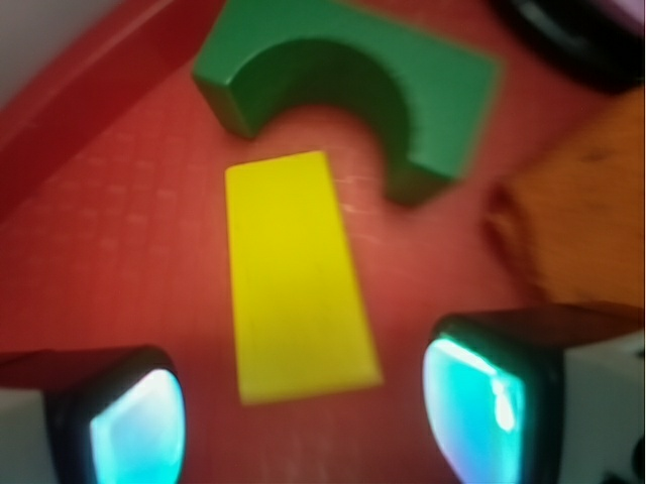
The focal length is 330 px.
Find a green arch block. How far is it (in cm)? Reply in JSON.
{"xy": [353, 81], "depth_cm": 7.9}
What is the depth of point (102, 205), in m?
0.10
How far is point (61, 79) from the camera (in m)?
0.08
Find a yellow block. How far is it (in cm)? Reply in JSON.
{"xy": [295, 275], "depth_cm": 7.6}
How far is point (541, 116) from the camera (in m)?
0.09
